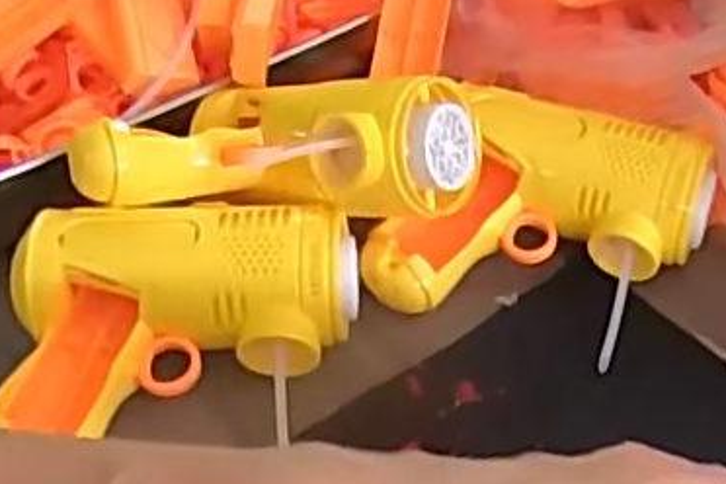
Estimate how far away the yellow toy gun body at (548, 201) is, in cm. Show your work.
Endpoints: (365, 286), (710, 150)
Real size ≈ 16.1 cm
Apparent size = √((710 - 365)² + (286 - 150)²) = 371 px
Focal length ≈ 1110 px
Depth = focal length × real size / apparent size = 1110 × 16.1 / 371 = 48.2 cm
